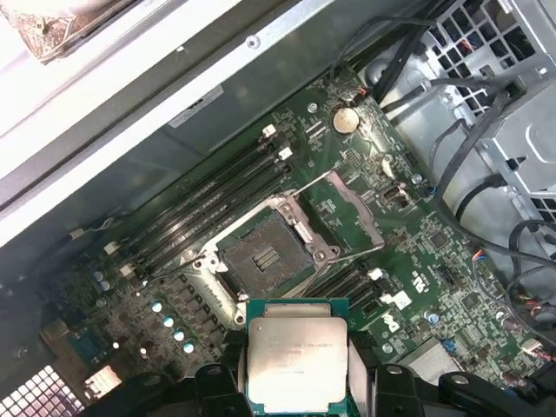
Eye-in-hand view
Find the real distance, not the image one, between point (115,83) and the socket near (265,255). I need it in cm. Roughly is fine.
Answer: Looks like 20 centimeters.
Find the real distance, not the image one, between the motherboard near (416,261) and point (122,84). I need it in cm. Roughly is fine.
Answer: Looks like 29 centimeters.
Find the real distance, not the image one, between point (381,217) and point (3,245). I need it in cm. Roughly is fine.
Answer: Looks like 24 centimeters.
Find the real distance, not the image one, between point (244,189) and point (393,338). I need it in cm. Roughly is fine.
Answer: Looks like 17 centimeters.
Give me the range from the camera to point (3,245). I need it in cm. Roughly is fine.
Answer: Looks like 13 centimeters.
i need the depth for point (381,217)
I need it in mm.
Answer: 280 millimeters or so.
